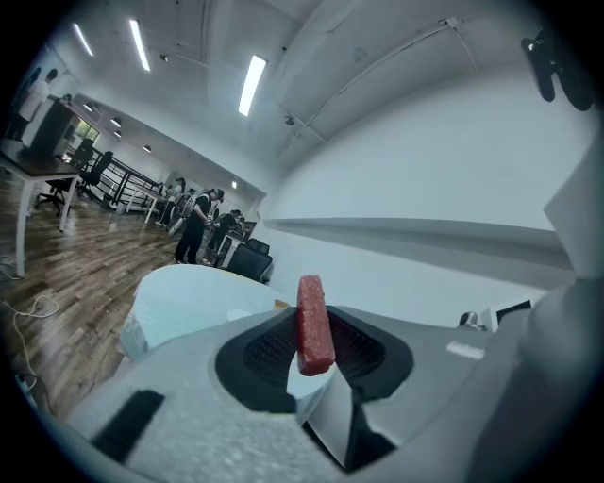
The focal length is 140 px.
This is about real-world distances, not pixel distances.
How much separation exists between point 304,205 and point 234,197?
14.204ft

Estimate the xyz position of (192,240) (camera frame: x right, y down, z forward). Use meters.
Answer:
(-2.044, -0.006, 2.243)

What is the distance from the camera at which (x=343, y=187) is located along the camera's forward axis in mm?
1161

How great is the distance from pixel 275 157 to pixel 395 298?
150.18 inches

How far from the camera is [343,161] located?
1.371m

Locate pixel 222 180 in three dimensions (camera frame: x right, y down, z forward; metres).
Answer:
(-3.164, -2.325, 4.853)

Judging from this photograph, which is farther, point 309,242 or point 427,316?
point 309,242

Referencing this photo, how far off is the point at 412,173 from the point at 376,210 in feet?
1.041

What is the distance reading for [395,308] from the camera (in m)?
0.590

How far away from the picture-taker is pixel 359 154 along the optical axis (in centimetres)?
119.2

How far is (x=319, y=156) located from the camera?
2.076 metres

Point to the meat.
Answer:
(312, 317)

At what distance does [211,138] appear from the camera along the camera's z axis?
252.1cm

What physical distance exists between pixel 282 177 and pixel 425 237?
11.495 ft

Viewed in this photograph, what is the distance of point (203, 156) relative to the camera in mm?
2523

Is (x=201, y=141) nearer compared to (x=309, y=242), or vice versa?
(x=309, y=242)

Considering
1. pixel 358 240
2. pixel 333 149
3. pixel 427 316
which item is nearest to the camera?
pixel 427 316

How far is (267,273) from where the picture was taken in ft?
6.702
